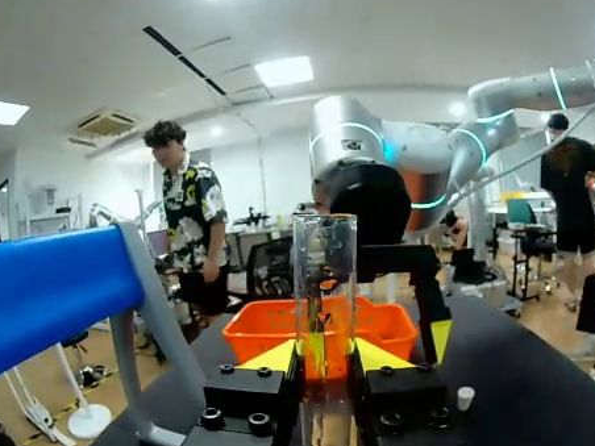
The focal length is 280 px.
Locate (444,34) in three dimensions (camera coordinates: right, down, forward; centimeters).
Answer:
(137.6, -189.2, 200.7)

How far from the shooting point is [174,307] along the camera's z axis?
2.29 metres

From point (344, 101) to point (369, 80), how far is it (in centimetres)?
349.0

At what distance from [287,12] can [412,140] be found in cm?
218.7

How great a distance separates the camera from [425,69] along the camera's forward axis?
2.83m

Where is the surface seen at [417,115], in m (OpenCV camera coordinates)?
(2.083, -1.946, 4.364)

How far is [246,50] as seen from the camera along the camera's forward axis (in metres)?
2.34

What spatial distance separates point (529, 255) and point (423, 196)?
94.93 inches

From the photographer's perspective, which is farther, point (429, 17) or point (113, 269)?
point (429, 17)

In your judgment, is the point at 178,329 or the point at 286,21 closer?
the point at 178,329

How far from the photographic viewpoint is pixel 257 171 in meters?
5.20

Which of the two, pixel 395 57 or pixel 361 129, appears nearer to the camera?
pixel 361 129

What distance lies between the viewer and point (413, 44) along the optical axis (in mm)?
2278

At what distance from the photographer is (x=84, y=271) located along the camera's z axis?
0.15 metres

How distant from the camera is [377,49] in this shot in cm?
244.7

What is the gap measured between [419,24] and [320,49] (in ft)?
3.37

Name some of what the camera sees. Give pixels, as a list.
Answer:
- test tube (325, 303)

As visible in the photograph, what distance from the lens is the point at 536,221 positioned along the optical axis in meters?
1.94
